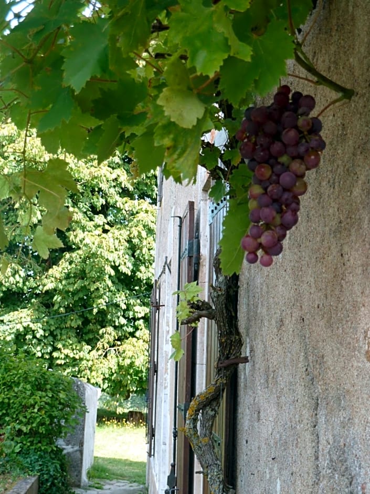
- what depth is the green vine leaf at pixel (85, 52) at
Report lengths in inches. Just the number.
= 43.7
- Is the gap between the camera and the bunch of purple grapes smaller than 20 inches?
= no
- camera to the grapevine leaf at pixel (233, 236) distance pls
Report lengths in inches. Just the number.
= 47.1
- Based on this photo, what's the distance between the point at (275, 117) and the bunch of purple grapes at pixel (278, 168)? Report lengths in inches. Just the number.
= 2.8
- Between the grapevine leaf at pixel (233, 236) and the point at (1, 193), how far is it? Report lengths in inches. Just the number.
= 21.8
